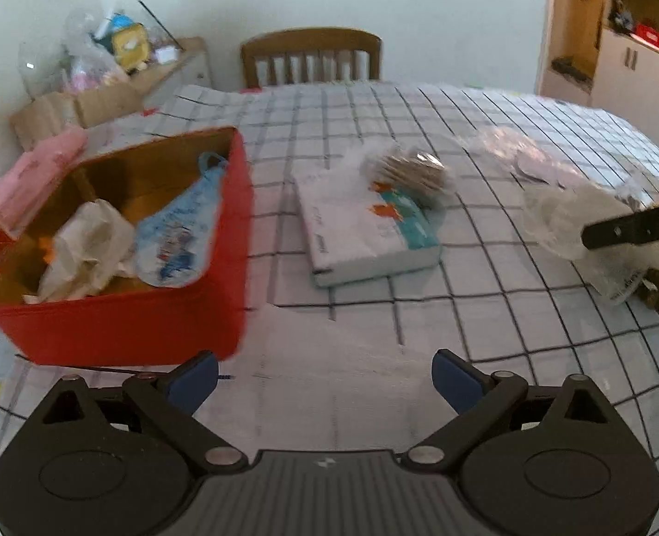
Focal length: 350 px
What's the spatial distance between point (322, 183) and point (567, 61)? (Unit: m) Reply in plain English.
roughly 3.17 m
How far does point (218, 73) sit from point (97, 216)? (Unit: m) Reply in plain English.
They're about 1.06 m apart.
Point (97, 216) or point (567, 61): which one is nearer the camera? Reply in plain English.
Going with point (97, 216).
